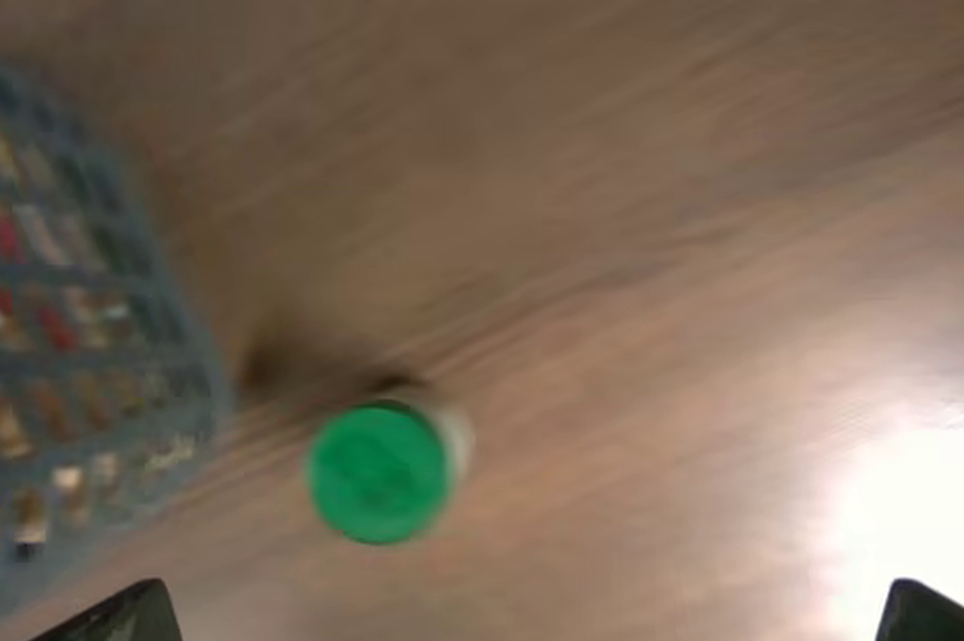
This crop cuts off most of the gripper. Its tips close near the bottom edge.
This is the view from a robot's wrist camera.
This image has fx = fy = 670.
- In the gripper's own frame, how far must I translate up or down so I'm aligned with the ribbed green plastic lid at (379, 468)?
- 3.8 in down
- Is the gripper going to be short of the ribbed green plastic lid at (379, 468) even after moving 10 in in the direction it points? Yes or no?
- no
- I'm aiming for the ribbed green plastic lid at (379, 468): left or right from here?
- left
